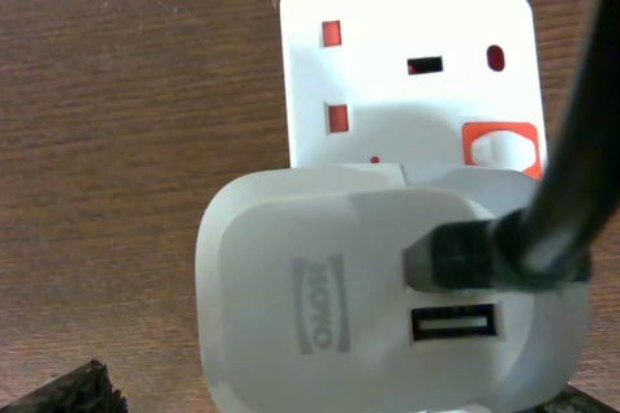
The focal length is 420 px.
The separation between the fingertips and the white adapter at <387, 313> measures 32 mm.
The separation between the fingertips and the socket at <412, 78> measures 82 mm.
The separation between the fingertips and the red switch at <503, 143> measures 78 mm.
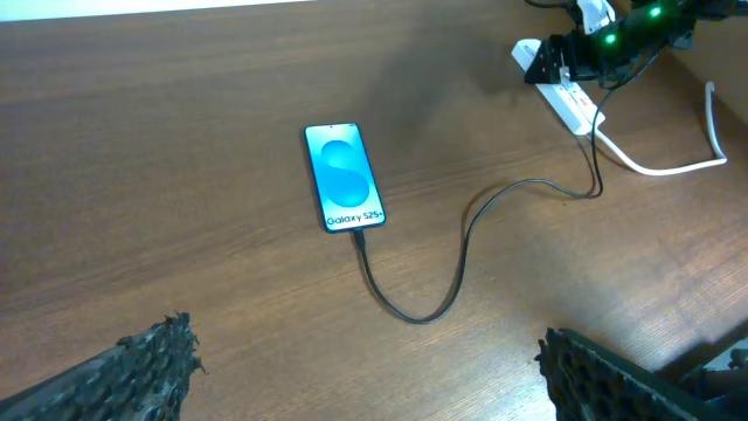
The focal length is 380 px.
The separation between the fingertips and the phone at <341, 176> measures 398 mm.
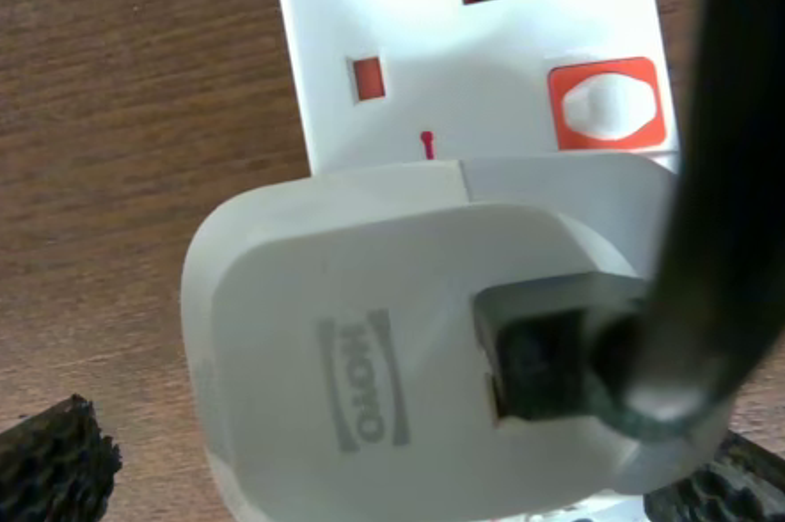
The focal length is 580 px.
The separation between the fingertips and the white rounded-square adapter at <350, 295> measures 34 mm.
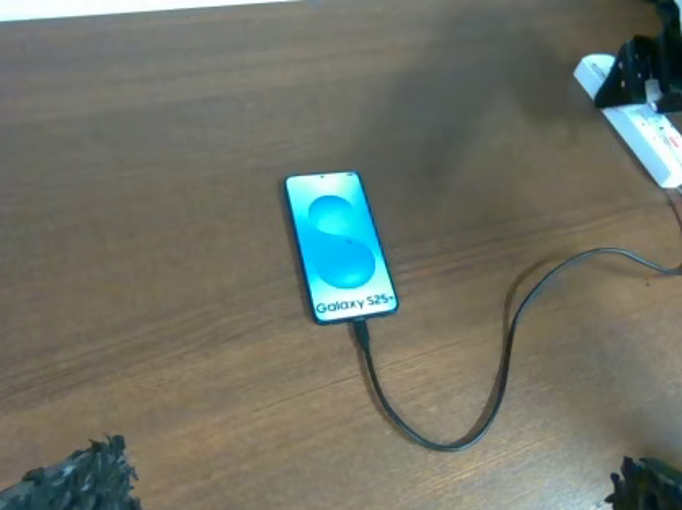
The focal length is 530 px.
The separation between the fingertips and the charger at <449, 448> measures 339 mm.
